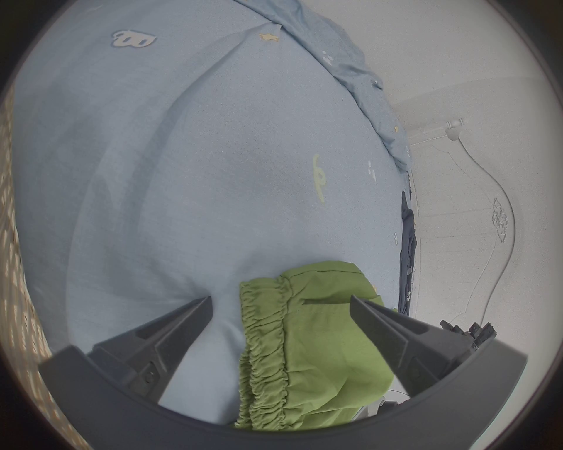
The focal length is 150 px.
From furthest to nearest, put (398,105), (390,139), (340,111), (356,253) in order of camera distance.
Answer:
(398,105), (390,139), (340,111), (356,253)

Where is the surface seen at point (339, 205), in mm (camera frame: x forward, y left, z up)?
(171, -68, 24)

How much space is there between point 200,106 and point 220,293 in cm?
12.2

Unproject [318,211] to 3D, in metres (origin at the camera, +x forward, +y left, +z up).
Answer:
(0.144, -0.036, 0.013)

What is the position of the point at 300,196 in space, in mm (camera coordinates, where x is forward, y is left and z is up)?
(130, -17, 25)

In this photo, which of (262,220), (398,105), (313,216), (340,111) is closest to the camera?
(262,220)

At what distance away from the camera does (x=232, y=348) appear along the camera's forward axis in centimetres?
7.9

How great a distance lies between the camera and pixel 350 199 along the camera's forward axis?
19.2cm

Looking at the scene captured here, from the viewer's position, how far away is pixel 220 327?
0.252 feet

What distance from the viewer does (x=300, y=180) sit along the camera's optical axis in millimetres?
132

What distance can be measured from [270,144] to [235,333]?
0.14m

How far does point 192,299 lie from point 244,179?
0.259ft

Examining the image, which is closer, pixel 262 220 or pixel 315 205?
pixel 262 220

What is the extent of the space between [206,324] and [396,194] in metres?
0.59

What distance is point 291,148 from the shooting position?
0.422ft

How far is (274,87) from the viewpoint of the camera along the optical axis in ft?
0.41

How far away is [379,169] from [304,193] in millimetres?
317

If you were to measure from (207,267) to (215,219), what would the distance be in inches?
1.07

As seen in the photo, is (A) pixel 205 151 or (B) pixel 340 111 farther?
(B) pixel 340 111

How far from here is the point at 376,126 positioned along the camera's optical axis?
0.38 meters

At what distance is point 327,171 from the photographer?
6.38 inches

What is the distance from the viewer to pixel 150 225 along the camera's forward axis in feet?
0.20

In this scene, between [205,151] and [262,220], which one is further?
[262,220]
